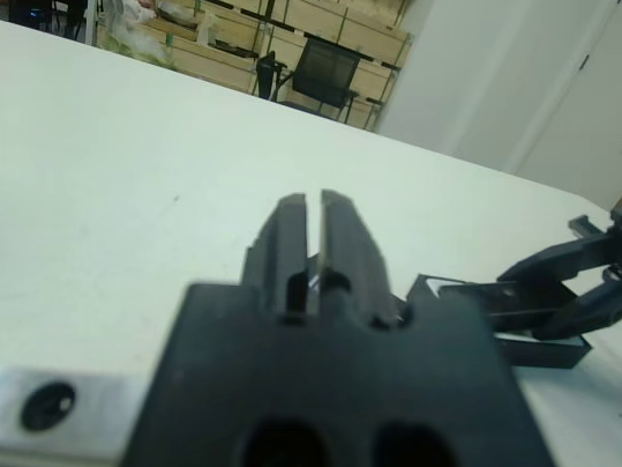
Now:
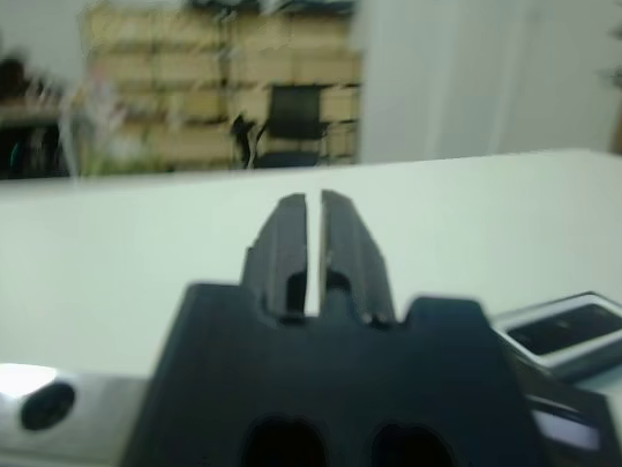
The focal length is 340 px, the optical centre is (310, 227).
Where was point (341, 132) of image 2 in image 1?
[364, 109]
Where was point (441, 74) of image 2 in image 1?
[480, 88]
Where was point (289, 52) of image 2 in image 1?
[342, 8]
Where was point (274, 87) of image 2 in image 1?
[311, 39]
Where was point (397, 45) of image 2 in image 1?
[450, 42]
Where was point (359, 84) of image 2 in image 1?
[397, 68]
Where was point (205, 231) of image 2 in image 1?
[189, 127]
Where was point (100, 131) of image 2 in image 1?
[129, 15]
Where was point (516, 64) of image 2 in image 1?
[554, 105]
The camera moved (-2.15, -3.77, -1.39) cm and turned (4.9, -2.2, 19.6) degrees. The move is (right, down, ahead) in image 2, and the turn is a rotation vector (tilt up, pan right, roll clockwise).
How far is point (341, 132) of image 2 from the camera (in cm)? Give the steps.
Same point in image 1: (364, 109)
Lens distortion: small
Without the rotation = (364, 109) rotated by (-4.9, 2.2, -19.6) degrees = (339, 127)
Shift in y = 127 - 132 = -5 px, too small to triangulate
Estimated depth ~ 306.5 cm
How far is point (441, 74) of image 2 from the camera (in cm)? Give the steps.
Same point in image 1: (480, 88)
Lens distortion: small
Without the rotation = (480, 88) rotated by (-4.9, 2.2, -19.6) degrees = (439, 69)
Shift in y = 69 - 74 = -5 px, too small to triangulate
Estimated depth ~ 286.5 cm
